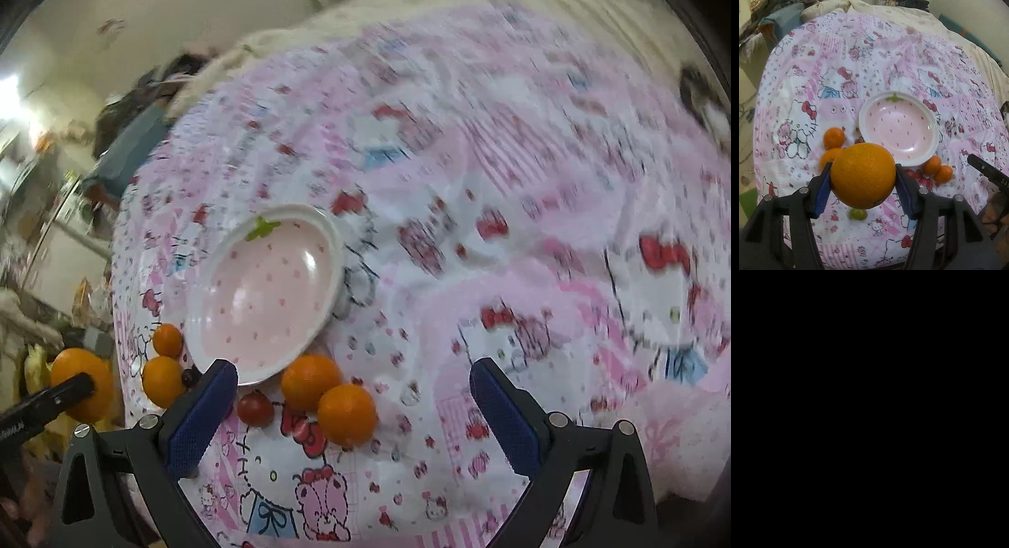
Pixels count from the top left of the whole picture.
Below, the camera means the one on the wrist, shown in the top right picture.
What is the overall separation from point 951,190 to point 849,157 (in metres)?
0.28

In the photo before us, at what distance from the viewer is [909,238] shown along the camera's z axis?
0.19 m

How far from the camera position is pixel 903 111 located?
33.6cm

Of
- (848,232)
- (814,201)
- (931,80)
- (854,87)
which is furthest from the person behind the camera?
(931,80)

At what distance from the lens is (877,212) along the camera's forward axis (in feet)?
0.71

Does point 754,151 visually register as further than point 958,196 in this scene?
Yes

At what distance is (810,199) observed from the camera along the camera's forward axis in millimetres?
66

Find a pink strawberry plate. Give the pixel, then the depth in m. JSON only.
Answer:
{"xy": [899, 130], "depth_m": 0.310}

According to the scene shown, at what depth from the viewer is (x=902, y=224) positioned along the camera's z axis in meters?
0.20

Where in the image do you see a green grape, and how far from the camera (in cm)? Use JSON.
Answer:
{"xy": [857, 214], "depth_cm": 19.3}

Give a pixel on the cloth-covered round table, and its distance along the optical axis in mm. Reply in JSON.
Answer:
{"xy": [883, 62], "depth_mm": 382}

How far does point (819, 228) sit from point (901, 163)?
20.4 centimetres

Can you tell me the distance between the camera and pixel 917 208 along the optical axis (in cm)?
6.5

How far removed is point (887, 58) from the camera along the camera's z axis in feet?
1.31

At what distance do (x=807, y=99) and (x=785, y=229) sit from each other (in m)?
0.30

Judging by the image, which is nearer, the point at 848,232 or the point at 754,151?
the point at 848,232

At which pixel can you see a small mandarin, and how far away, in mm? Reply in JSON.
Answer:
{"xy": [834, 137], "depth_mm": 236}

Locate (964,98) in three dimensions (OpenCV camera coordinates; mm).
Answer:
(346, -135, 383)

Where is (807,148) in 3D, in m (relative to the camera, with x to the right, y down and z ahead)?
(-0.132, 0.027, 0.230)

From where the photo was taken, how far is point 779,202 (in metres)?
0.06

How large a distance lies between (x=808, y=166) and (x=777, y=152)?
0.265ft
